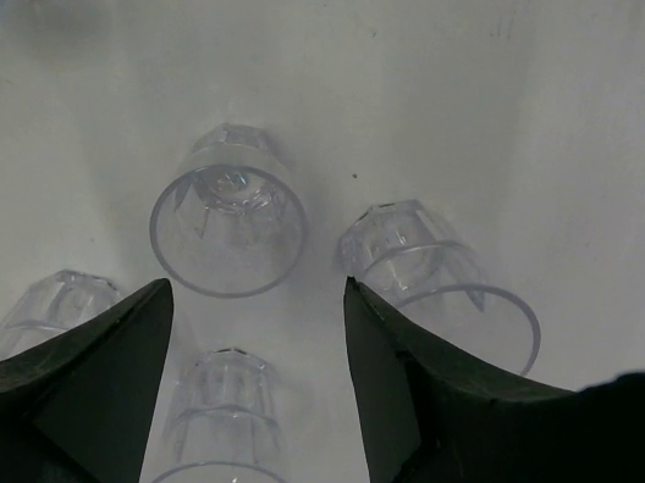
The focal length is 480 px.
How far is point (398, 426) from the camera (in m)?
0.081
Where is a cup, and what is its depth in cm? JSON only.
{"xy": [227, 222], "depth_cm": 27.1}
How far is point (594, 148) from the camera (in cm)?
25.5
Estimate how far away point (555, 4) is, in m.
0.217
